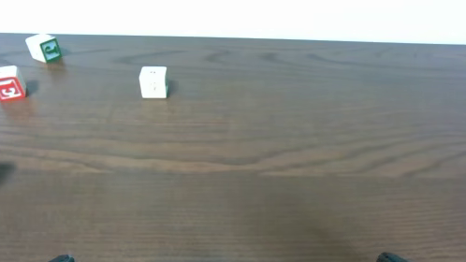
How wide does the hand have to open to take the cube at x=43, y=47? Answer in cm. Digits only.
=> 4
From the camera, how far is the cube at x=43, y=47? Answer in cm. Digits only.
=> 44
